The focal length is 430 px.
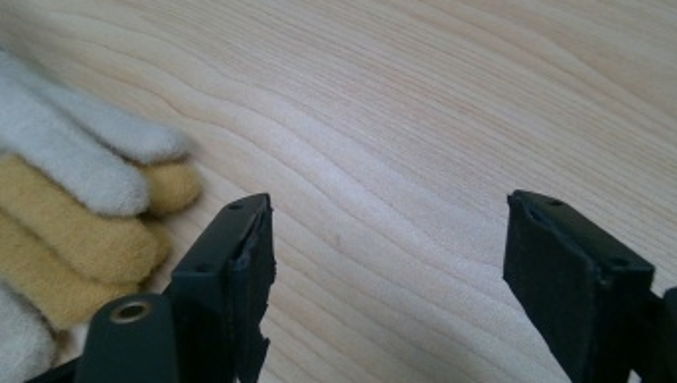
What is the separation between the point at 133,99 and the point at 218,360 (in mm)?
172

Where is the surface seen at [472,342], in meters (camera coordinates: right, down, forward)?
(0.044, 0.049, 0.137)

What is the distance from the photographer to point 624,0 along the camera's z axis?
0.664 feet

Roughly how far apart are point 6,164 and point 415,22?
0.180 m

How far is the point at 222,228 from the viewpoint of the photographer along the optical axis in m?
0.085

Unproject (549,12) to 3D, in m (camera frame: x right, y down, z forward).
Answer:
(0.103, -0.087, 0.204)

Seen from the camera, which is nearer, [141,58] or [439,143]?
[439,143]

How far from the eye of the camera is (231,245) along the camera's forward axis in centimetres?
7.8

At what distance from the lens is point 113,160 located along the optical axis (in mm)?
158

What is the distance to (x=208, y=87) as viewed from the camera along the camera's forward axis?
206mm

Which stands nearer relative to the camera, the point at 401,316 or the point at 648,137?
the point at 401,316

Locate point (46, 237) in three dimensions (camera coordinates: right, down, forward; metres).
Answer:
(-0.096, 0.015, 0.143)

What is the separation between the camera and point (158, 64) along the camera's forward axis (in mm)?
217

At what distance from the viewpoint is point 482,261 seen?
15.0 cm

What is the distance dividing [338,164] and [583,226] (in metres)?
0.109

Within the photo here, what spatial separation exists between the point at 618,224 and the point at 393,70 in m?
0.112

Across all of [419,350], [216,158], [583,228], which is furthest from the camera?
[216,158]

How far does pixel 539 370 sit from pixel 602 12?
17.0 cm

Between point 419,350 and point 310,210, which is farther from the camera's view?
point 310,210

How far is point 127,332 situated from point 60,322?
0.337 feet

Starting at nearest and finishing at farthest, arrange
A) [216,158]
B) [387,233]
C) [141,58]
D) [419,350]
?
1. [419,350]
2. [387,233]
3. [216,158]
4. [141,58]

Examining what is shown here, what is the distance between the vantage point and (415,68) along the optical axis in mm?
197

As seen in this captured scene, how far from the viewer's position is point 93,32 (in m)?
0.234
